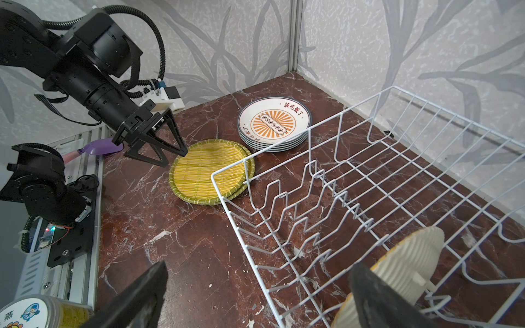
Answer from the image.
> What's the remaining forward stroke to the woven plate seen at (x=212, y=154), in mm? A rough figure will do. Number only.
363
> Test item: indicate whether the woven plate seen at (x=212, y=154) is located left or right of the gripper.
left
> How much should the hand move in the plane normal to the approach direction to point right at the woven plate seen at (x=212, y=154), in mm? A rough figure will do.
left 115, then down 96
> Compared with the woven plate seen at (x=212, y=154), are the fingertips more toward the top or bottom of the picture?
bottom
